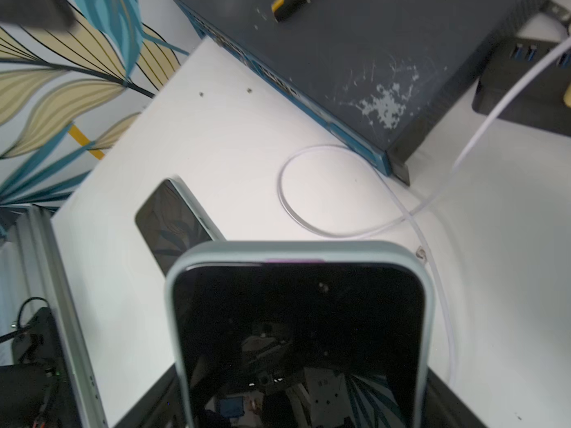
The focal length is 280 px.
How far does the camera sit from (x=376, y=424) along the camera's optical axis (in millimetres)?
80

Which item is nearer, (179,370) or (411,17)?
(179,370)

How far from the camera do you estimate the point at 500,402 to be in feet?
0.581

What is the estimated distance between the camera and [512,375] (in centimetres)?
17.8

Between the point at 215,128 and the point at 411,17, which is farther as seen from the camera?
the point at 215,128

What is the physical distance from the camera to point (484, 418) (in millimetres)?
178

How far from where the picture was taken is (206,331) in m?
0.079

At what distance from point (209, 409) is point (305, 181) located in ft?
0.760

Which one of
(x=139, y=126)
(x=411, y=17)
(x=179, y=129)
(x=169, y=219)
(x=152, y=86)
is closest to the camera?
(x=411, y=17)

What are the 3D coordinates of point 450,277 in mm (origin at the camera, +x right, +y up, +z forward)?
(131, -47, 211)

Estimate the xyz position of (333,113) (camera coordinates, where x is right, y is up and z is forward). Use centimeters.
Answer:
(4.4, 8.6, 25.2)

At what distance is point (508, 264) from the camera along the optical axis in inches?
7.80

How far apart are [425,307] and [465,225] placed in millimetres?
185

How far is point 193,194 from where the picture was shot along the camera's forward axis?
14.06 inches

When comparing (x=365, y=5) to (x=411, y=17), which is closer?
(x=411, y=17)

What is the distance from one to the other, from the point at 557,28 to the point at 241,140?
12.71 inches

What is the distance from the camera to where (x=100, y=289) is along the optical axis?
1.232 feet

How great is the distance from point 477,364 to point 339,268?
0.627 feet

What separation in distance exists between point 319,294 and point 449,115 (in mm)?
252

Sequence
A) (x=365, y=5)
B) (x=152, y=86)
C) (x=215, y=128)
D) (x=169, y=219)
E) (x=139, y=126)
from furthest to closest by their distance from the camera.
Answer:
(x=152, y=86), (x=139, y=126), (x=215, y=128), (x=169, y=219), (x=365, y=5)

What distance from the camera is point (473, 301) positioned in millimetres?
200

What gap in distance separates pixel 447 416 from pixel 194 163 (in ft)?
1.188

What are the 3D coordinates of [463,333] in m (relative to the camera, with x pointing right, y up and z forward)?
(0.132, -0.083, 0.197)
